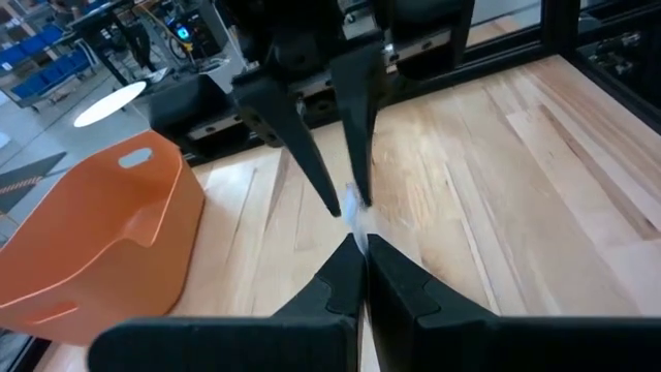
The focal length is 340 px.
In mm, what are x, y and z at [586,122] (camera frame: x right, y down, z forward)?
(281, -74, 367)

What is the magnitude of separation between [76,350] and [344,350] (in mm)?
506

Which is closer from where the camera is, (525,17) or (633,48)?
(633,48)

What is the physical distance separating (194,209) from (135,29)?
4.260 metres

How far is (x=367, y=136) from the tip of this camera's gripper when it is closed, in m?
0.077

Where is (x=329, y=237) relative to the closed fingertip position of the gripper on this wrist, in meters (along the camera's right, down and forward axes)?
(-0.014, 0.036, 0.273)

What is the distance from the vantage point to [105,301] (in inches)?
12.88

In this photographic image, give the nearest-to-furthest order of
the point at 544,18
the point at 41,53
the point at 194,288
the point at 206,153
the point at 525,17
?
1. the point at 206,153
2. the point at 194,288
3. the point at 544,18
4. the point at 525,17
5. the point at 41,53

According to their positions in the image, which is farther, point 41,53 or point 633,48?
point 41,53

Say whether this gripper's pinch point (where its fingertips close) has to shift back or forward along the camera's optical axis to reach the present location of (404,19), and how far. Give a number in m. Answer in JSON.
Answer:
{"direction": "forward", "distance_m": 0.065}

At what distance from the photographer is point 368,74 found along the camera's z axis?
173mm

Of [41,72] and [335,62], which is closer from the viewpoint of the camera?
[335,62]

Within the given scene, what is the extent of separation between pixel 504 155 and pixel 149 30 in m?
4.502

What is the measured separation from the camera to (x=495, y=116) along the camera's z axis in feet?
1.402

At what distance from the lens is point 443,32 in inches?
7.29

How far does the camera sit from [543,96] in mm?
422

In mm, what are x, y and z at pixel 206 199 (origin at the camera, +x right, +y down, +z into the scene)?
(-202, 17, 530)

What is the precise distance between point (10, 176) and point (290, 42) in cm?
495.8

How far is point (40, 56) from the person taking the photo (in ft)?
14.409

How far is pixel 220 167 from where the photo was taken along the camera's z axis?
1.930 feet

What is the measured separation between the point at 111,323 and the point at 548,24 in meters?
0.658

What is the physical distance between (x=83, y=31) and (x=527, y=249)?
174.66 inches

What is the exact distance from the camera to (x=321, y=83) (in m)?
0.196

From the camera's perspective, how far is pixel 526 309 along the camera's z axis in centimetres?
25.6

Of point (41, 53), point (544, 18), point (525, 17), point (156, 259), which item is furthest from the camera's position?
point (41, 53)

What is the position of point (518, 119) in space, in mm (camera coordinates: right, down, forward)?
(228, -86, 409)

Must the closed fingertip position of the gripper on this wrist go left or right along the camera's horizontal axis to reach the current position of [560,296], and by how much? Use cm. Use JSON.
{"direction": "right", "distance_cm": 16.4}
